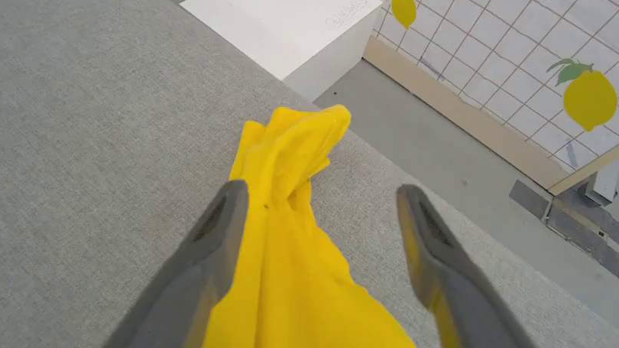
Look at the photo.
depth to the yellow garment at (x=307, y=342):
16.2 centimetres
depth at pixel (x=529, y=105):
64.2 centimetres
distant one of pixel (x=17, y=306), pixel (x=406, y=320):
pixel (x=406, y=320)
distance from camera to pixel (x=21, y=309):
16.6 centimetres
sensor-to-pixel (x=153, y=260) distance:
18.8 centimetres
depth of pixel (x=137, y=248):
18.9 centimetres
